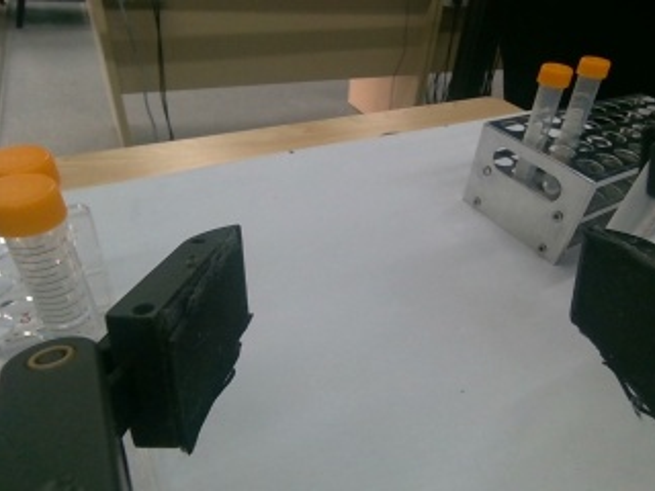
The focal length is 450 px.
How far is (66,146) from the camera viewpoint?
184.5cm

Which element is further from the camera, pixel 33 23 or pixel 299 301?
pixel 33 23

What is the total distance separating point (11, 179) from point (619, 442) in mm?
284

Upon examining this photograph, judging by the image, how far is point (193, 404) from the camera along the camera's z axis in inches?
2.83

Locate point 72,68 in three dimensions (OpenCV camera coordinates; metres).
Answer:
(-1.394, -0.976, 2.554)

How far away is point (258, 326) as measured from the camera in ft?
0.867

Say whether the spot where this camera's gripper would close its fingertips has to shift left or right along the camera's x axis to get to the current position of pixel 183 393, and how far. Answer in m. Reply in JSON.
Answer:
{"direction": "left", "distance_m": 0.041}

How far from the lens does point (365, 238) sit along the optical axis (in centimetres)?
33.7

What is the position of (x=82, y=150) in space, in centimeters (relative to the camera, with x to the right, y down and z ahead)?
(-95.5, -37.4, 182.2)

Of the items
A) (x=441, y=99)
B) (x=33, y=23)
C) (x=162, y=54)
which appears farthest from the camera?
(x=33, y=23)

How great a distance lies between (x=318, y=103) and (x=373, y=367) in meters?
2.294

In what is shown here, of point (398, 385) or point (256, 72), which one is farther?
point (256, 72)

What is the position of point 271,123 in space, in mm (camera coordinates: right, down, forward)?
(-259, -575, 2129)

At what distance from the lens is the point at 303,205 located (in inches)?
14.43

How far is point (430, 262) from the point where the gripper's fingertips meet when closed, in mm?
216

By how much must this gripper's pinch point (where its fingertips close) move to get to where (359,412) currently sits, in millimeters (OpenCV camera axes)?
(-3, 82, 112)

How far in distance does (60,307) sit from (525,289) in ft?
0.887

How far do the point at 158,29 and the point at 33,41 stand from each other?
2.108 m

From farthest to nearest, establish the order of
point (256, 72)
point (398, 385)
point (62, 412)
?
point (256, 72) > point (398, 385) > point (62, 412)

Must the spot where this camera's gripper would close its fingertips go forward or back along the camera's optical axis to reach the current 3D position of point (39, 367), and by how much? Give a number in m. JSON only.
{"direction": "back", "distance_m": 0.049}

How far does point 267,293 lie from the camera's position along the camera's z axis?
0.286 metres

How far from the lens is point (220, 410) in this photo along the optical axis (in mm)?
220

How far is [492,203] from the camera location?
0.361 m

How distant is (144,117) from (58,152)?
1.357 ft

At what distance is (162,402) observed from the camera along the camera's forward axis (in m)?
0.067

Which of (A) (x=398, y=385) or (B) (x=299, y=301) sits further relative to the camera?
(B) (x=299, y=301)

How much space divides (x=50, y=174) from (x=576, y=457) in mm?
256
